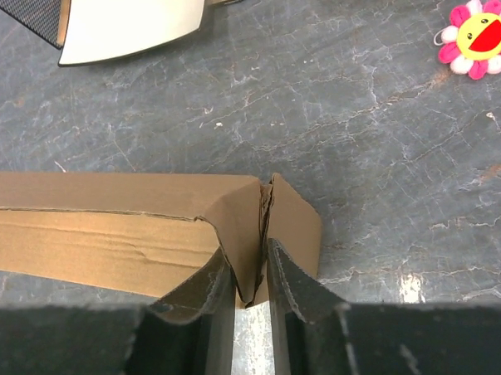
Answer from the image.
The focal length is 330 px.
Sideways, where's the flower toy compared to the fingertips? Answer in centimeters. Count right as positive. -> +20
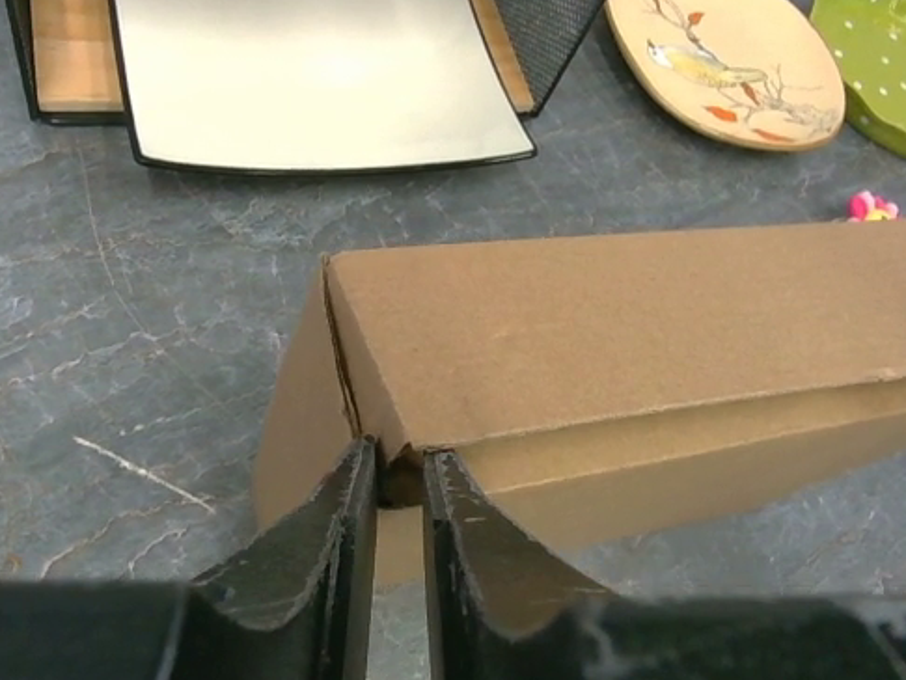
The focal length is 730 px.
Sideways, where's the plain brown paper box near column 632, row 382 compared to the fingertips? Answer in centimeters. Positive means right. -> +5
